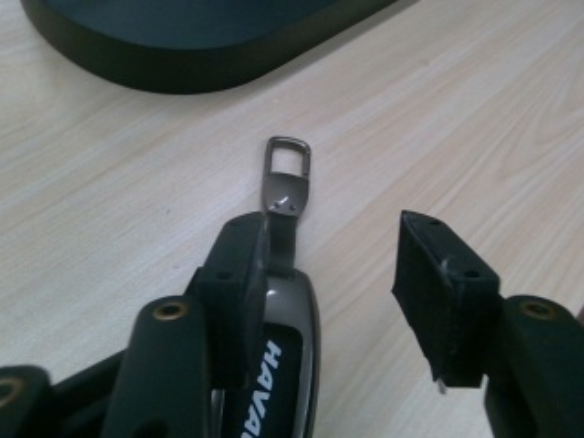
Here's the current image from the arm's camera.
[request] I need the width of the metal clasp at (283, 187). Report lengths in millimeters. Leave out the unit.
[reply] 19
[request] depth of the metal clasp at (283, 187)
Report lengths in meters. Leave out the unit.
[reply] 0.175
